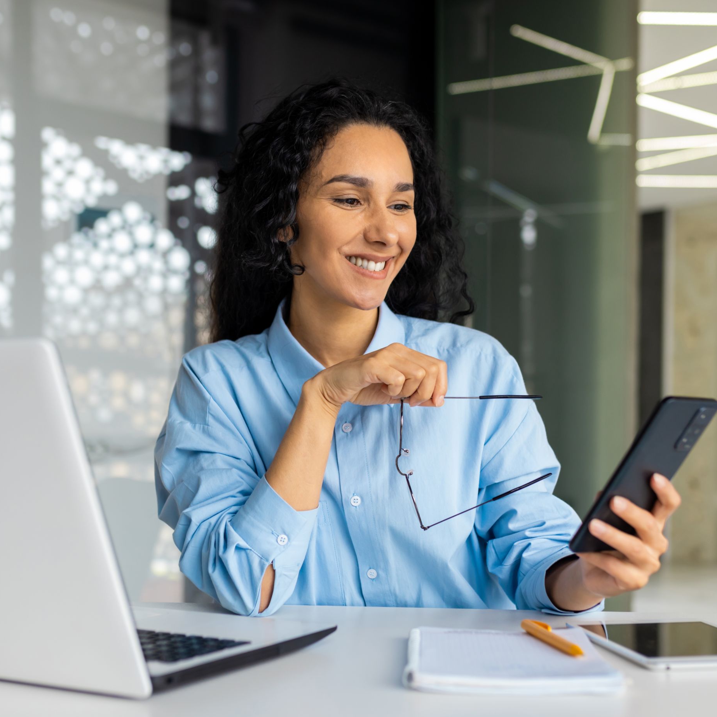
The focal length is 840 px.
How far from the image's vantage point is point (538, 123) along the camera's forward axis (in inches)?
124

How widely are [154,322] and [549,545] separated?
93.7 inches

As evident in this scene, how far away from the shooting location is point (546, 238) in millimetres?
3116

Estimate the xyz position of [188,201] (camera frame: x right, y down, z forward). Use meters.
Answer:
(-0.70, -0.65, 3.49)

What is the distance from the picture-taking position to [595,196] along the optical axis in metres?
3.01

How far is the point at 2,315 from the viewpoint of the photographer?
3070 mm

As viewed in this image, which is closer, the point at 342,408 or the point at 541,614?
the point at 541,614

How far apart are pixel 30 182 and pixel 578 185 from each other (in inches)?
79.5

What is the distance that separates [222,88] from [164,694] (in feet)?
10.4

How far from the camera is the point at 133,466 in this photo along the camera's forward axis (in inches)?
131

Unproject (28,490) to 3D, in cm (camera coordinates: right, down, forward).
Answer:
(-28, 11, 72)

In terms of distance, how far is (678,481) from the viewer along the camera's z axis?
731 cm

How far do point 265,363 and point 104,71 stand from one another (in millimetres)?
2282

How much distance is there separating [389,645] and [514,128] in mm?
2656

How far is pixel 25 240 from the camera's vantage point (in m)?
3.13

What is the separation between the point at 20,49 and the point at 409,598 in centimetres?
269

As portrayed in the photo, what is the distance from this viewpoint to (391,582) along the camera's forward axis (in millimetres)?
1428

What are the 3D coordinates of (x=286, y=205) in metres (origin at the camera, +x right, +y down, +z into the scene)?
(-0.14, -0.29, 1.62)

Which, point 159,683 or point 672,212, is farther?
point 672,212

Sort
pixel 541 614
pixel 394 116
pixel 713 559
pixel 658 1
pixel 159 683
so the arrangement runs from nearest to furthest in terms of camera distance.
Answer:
pixel 159 683, pixel 541 614, pixel 394 116, pixel 658 1, pixel 713 559

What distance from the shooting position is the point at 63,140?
3.23 m

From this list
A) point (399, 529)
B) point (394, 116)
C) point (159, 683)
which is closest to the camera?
point (159, 683)
